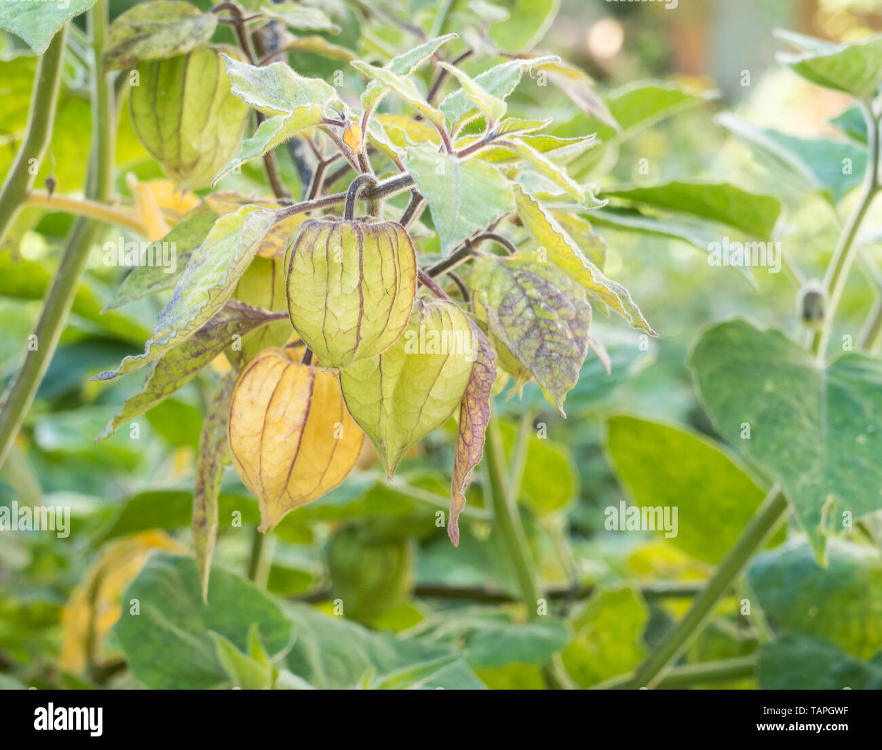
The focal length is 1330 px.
> Estimate the camera's range to the cape gooseberry fruit at (290,432).
About 31 centimetres.
> Camera-to-hairy leaf at (535,318) range?
About 29 centimetres.
> Need depth of the spot at (820,440) from the camera.
About 39 centimetres.
